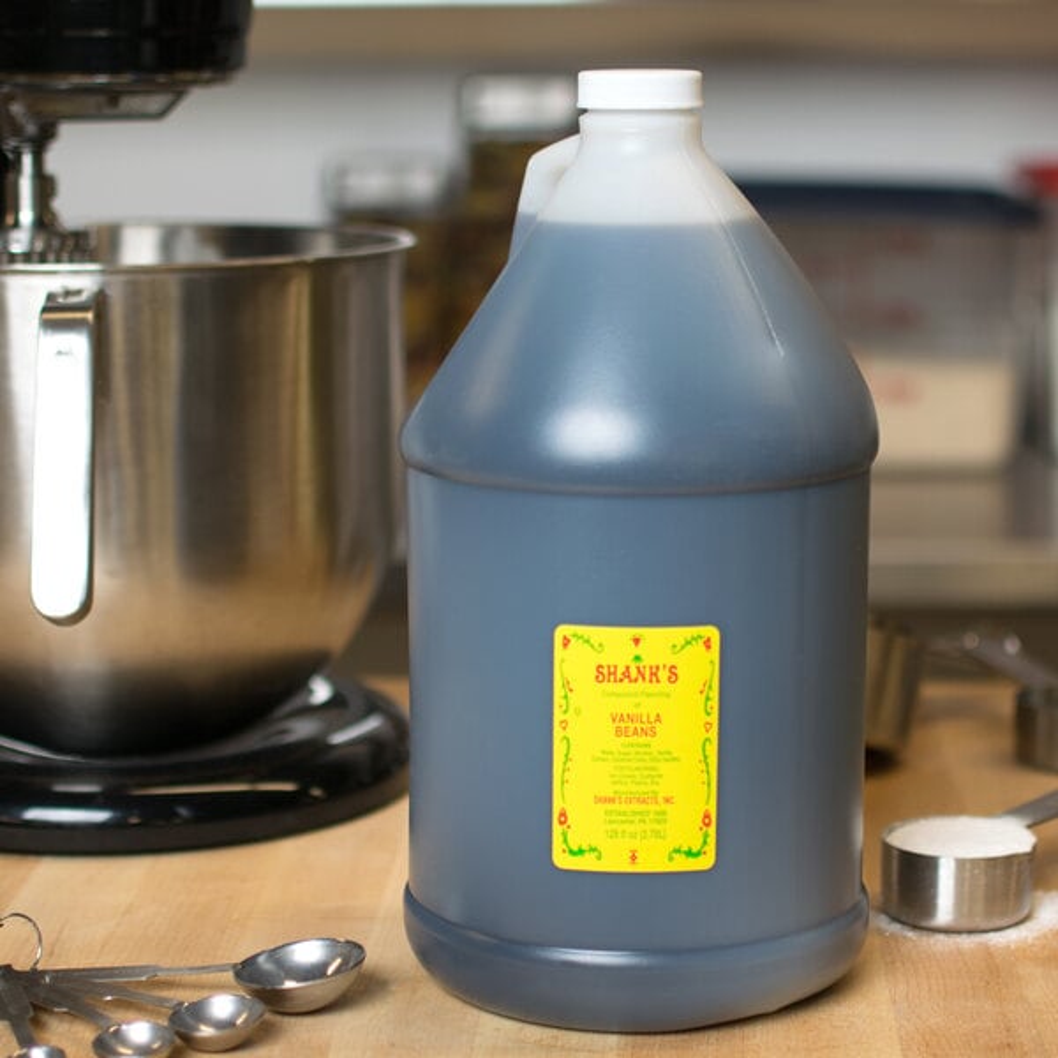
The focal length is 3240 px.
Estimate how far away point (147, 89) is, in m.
1.229
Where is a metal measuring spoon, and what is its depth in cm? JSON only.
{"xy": [263, 972], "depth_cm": 105.5}
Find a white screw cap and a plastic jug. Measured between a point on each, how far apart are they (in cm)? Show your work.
White screw cap: pixel (639, 90), depth ~ 101.6 cm
Plastic jug: pixel (635, 600), depth ~ 100.1 cm
Difference across the image ~ 15.9 cm
Depth difference = 101.6 - 100.1 = 1.5 cm
Straight-line distance = sqrt(difference across the image**2 + depth difference**2) = sqrt(15.9**2 + 1.5**2) = 16.0 cm
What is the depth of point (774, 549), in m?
1.015
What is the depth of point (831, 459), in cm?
101.6
